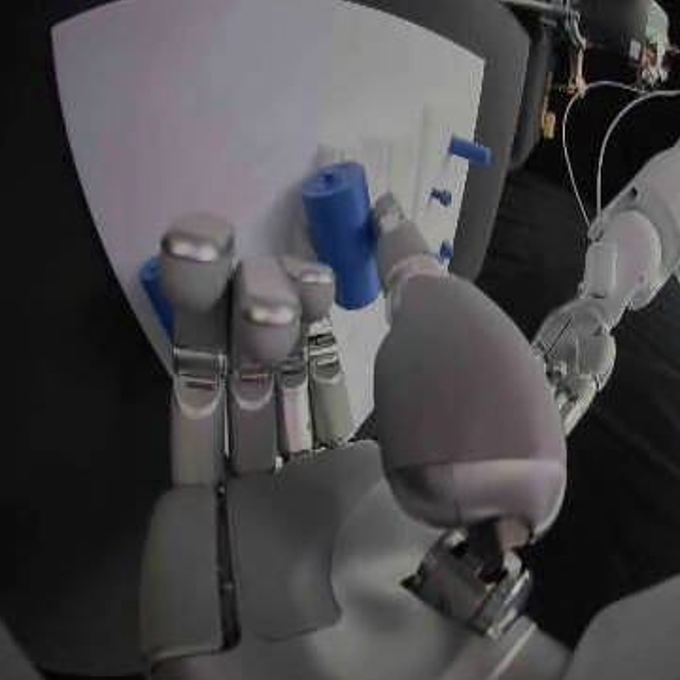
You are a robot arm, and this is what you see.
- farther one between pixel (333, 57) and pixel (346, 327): Pixel (346, 327)
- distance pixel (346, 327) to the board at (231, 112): 17 cm
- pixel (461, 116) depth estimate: 22 cm
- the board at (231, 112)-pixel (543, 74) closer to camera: The board at (231, 112)
